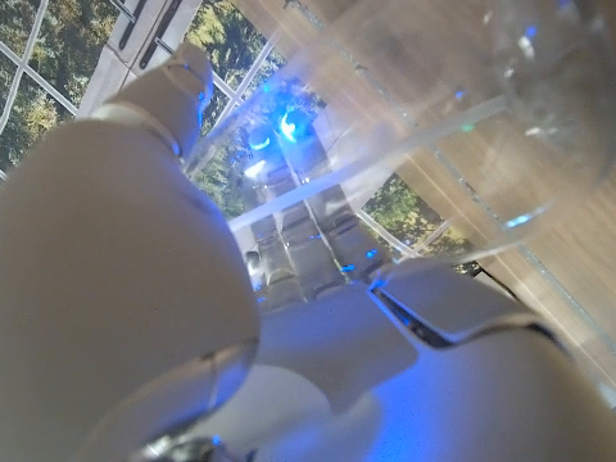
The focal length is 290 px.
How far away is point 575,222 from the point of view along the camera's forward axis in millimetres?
142

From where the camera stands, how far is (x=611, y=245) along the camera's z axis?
0.439 feet

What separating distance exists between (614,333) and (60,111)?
29.45 inches

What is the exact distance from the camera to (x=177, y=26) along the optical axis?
0.437 metres

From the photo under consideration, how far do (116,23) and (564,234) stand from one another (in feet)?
1.980

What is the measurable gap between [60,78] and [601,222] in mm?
682

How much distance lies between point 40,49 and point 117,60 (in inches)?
5.68

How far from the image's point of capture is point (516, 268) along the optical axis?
312 millimetres

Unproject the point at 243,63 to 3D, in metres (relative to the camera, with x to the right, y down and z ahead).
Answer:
(-0.104, -0.242, 0.448)

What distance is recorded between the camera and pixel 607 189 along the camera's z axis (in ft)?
0.354

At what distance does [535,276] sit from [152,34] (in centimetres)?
57.7

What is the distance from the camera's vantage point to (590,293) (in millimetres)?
196

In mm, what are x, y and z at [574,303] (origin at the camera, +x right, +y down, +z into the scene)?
(201, 51, 244)

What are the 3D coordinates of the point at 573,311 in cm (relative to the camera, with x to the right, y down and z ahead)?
(21.9, 6.2, 26.7)

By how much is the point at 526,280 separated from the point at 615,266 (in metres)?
0.191

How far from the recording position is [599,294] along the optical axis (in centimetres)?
18.6

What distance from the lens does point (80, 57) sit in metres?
0.451

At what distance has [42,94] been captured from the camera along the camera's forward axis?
0.468m
